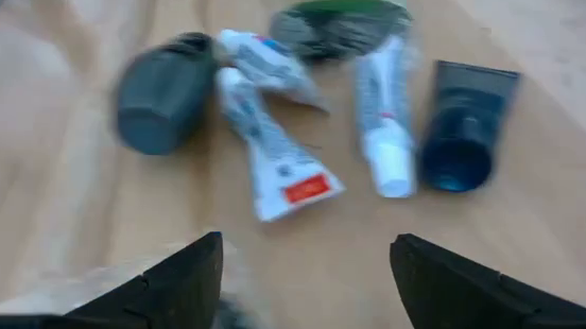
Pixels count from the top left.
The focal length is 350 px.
[request] Which side is the dark oblong bottle on compared to the wrapped grey disc in the image, right or left?
[reply] left
[request] Which way across the photo must the dark oblong bottle be dragged so that it reaches the dark tube? Answer right or left.
[reply] right
[request] The dark oblong bottle is the goal; which way does the wrapped grey disc move relative to the camera: farther or closer?
[reply] closer
[request] From the camera's point of view, does the wrapped grey disc need to move closer or farther to get to the dark tube?
[reply] closer
[request] In the photo, compared with the wrapped grey disc, is the dark oblong bottle down or up?
[reply] down
[request] Which vertical direction in the image should the gripper move in to avoid contact with the dark tube?
[reply] down
